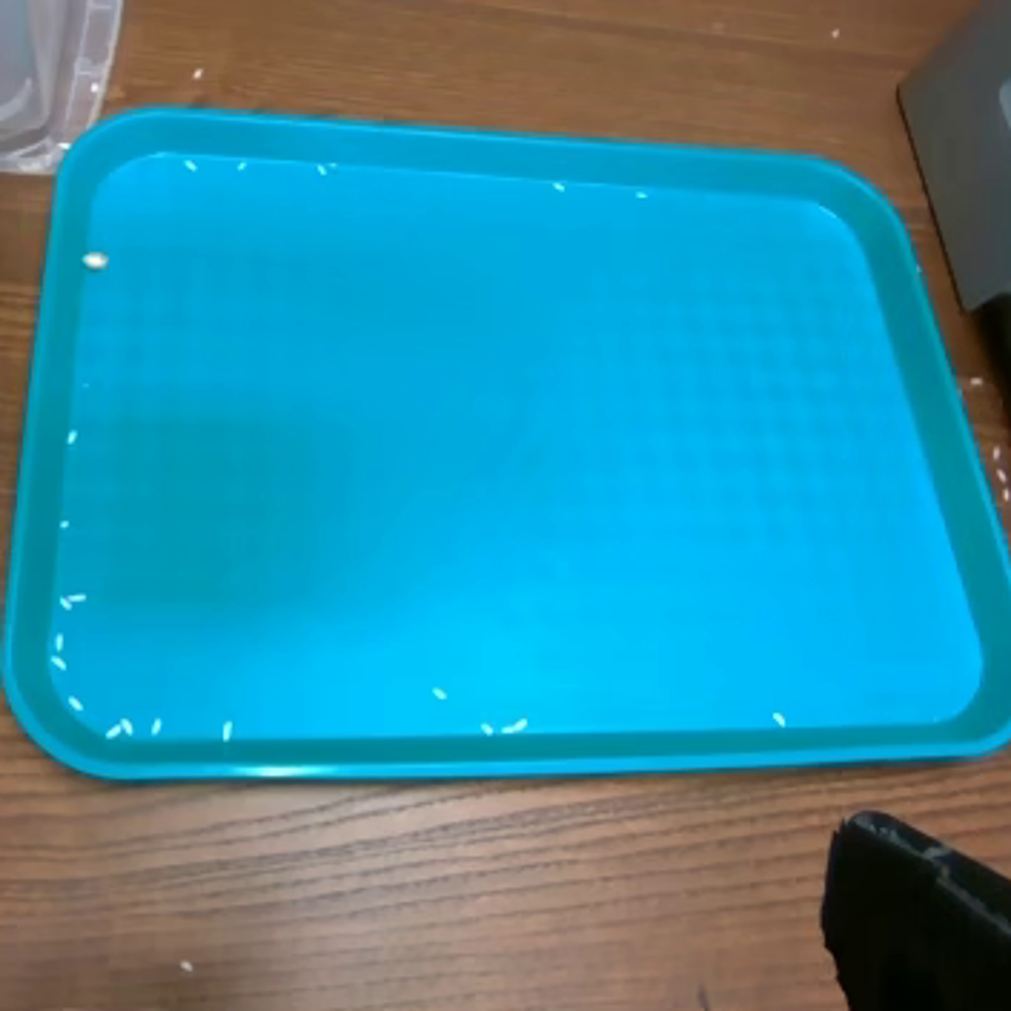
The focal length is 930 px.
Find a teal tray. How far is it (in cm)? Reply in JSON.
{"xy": [508, 502], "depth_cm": 39.1}
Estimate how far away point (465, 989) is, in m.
0.320
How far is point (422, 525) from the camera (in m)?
0.382
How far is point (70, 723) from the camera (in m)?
0.331
